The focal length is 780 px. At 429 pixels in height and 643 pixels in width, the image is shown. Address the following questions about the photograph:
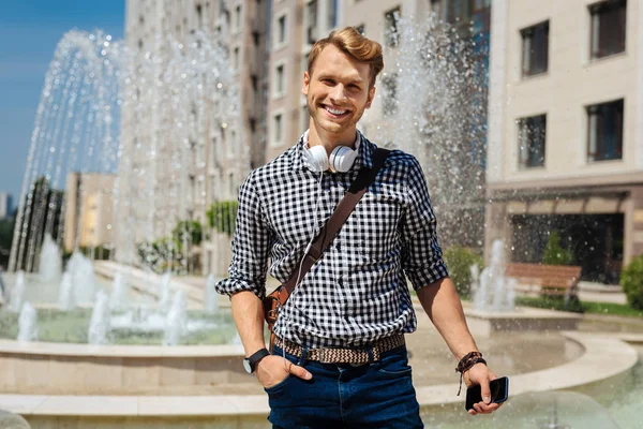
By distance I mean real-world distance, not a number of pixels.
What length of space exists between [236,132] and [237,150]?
37.3 inches

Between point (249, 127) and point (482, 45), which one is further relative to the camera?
point (249, 127)

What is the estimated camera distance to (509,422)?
15.0 feet

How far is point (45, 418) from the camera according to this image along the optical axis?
4.77m

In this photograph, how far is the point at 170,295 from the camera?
16797 mm

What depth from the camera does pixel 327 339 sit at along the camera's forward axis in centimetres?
182

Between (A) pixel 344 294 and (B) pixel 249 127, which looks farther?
(B) pixel 249 127

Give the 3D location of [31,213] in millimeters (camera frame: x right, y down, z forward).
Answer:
(-24140, -45, 65000)

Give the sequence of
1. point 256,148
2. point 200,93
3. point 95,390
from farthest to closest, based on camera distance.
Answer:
point 256,148 > point 200,93 > point 95,390

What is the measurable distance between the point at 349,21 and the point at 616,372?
24.1 meters

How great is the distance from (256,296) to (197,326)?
8116 millimetres

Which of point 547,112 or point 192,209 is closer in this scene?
point 547,112

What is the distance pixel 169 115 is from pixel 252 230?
101 ft

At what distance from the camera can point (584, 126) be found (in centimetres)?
1928

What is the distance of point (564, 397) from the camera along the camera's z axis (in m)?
4.04

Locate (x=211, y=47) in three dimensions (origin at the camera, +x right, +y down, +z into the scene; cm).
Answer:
(-441, -669, 3131)

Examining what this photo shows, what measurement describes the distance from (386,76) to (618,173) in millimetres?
7466

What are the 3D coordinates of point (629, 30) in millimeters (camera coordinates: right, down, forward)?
(7185, -4286, 18203)

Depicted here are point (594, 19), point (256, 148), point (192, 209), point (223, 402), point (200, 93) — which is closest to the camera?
point (223, 402)

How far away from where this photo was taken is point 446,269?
6.46 feet

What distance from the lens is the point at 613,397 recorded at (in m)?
5.86

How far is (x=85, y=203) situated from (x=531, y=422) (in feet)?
235

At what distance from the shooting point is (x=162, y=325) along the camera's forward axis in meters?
9.95
